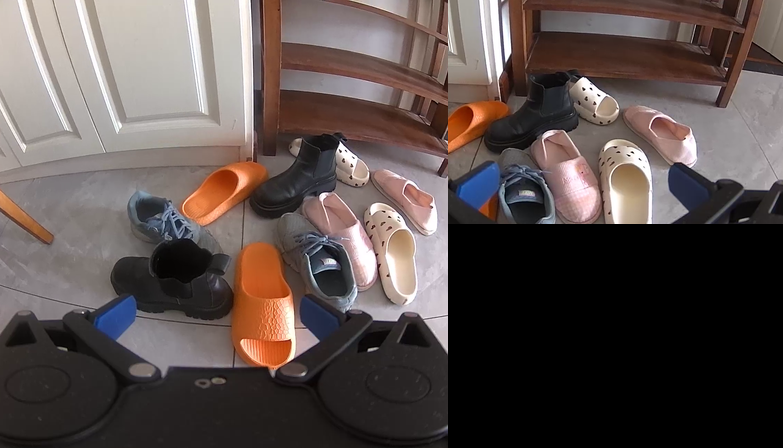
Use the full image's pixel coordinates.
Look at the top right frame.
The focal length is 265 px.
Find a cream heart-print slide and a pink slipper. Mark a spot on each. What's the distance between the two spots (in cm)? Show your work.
Cream heart-print slide: at (628, 187), depth ≈ 49.9 cm
Pink slipper: at (570, 177), depth ≈ 48.4 cm
Difference across the image ≈ 11.7 cm
Depth difference = 49.9 − 48.4 = 1.5 cm
Distance = √(difference across the image² + depth difference²) = √(11.7² + 1.5²) = 11.8 cm
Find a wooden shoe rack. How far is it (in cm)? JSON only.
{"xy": [625, 3], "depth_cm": 68.0}
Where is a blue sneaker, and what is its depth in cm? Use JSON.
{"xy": [526, 195], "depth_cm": 41.7}
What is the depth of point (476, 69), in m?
0.641
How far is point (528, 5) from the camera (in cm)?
63.0
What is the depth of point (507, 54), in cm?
72.0
